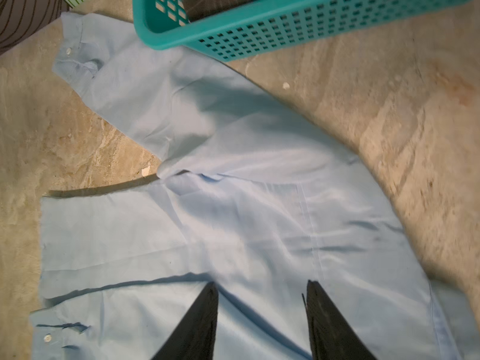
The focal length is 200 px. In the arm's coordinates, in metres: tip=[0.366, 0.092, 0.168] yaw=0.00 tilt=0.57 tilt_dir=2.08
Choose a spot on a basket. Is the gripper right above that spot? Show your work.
Basket: at (322, 19)
Spot straight below the gripper: (297, 223)
Gap right in the picture ≈ 0.031 m
Gap up in the picture ≈ 0.192 m
Picture right, in the arm's axes = (cos(yaw), sin(yaw)) = (cos(0.00), sin(0.00)) = (1.000, 0.000)
Picture up, in the arm's axes = (-sin(yaw), cos(yaw)) = (0.000, 1.000)
Move = gap right × picture right + gap up × picture up = 0.031 × (1.000, 0.000) + 0.192 × (0.000, 1.000) = (0.031, 0.192) m
Goal = tip + move = (0.366, 0.092) + (0.031, 0.192) = (0.397, 0.284) m
Distance to move = √(0.031² + 0.192²) = 0.194 m
Lined up (within 0.02 m)? 0.194 ≥ 0.02, so no
